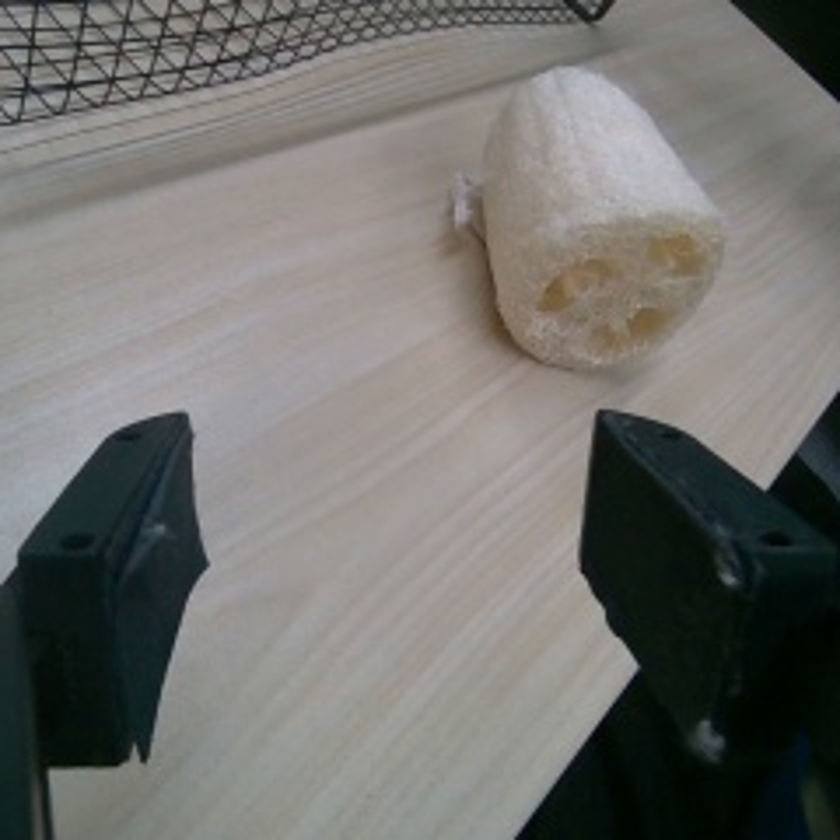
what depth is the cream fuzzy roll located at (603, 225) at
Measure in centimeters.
20
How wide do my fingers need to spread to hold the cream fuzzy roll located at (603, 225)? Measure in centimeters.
6
